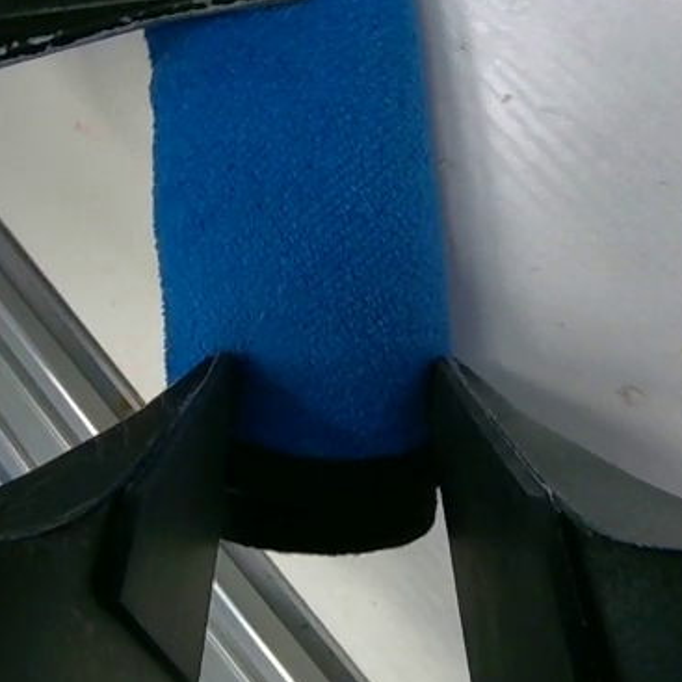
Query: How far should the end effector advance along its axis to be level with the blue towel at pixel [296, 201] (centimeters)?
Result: 2.1 cm
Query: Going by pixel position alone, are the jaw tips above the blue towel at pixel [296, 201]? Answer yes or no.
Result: no
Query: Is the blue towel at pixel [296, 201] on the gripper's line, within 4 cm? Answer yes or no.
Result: yes
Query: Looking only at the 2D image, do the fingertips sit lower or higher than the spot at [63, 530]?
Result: higher
